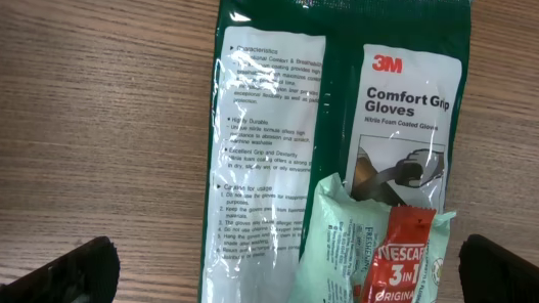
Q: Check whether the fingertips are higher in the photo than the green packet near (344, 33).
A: No.
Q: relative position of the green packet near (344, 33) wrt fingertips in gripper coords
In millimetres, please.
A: Head 28 mm right, 46 mm up and 106 mm forward.
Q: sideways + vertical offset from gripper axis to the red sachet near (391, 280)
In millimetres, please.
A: In the tool frame, pointing the fingers straight at the red sachet near (391, 280) calls for a shift of 41 mm right and 36 mm down.
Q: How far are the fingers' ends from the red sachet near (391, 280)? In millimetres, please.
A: 59 mm from the fingertips.
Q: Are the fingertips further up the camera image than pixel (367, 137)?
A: No.
